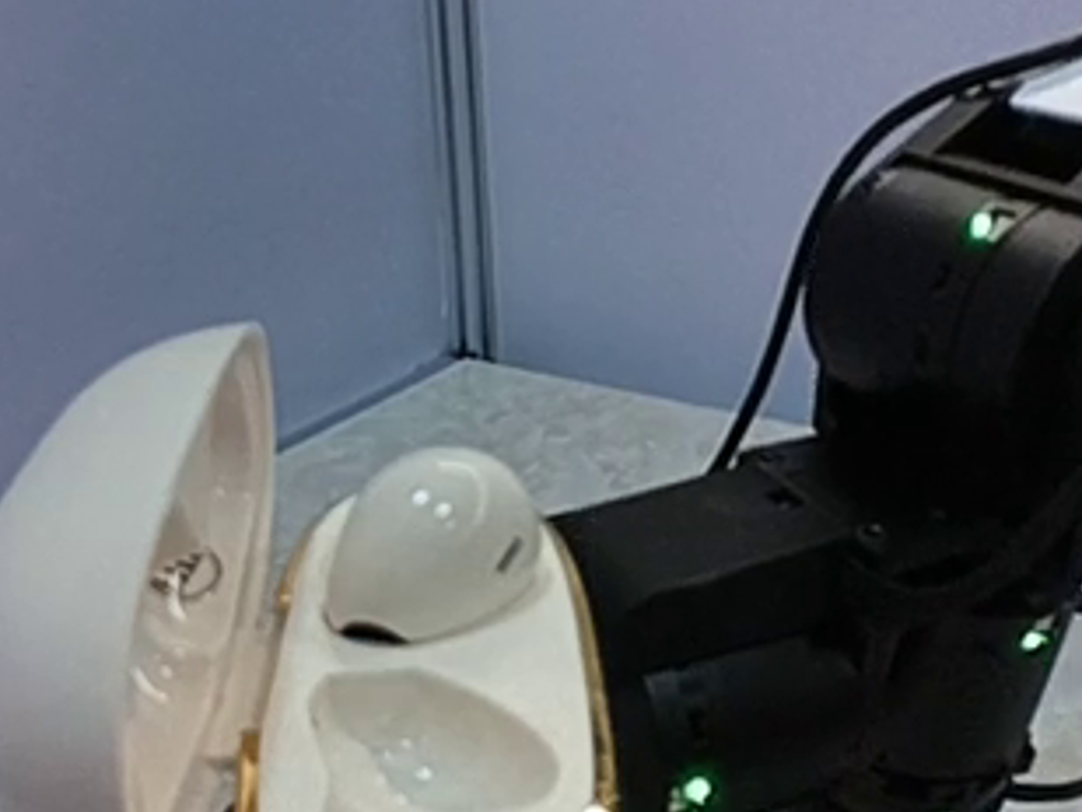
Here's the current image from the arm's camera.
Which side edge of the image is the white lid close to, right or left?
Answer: Left
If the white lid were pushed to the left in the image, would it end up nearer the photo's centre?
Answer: No
